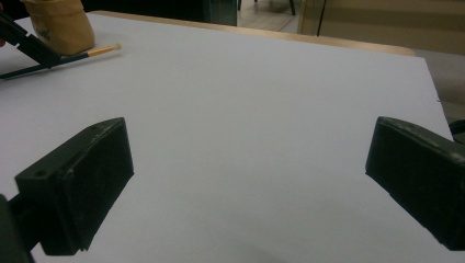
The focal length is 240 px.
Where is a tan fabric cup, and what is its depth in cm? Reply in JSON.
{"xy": [58, 18], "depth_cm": 34.1}
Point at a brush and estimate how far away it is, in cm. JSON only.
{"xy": [67, 59], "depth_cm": 34.2}
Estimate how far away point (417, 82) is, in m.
0.283
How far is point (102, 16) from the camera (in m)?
0.560
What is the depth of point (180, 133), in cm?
22.4
